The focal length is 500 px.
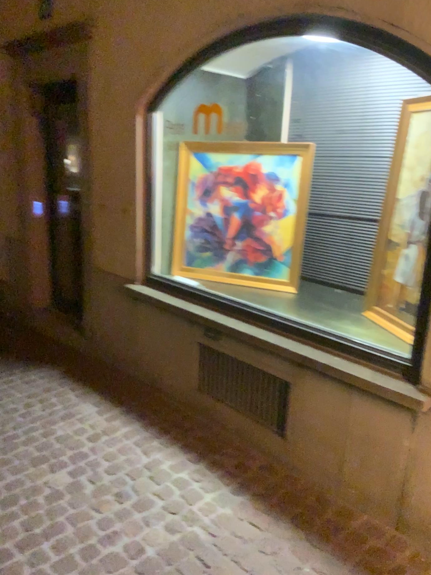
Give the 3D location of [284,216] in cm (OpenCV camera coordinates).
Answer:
(43, -45, 313)

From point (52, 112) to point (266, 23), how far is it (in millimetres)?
2597

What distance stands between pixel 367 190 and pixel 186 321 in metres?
1.36

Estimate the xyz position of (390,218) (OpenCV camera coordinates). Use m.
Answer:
(0.88, -0.35, 2.52)

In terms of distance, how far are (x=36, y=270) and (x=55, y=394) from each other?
162cm

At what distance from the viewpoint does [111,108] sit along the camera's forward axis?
3308mm

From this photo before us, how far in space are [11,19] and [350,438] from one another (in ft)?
13.6

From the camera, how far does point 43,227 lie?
4499 mm

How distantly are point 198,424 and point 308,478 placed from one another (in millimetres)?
745

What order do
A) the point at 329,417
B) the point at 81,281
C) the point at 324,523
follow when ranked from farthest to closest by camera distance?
the point at 81,281 > the point at 329,417 > the point at 324,523

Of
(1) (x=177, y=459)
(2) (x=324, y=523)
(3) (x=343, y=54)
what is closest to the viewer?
(2) (x=324, y=523)

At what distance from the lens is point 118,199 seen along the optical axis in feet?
11.1

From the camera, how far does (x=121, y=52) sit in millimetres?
3143

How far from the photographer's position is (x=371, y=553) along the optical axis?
2.03 metres

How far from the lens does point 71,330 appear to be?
431 cm

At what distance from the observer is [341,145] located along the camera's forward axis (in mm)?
3145

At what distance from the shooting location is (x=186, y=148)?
2.95m

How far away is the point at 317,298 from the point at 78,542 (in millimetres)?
1821

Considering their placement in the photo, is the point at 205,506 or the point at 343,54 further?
the point at 343,54

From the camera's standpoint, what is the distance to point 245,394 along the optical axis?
2.79 metres

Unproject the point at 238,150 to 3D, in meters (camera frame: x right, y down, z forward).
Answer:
(0.12, -0.75, 2.72)

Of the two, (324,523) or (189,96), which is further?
(189,96)

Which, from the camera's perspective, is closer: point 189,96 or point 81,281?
point 189,96
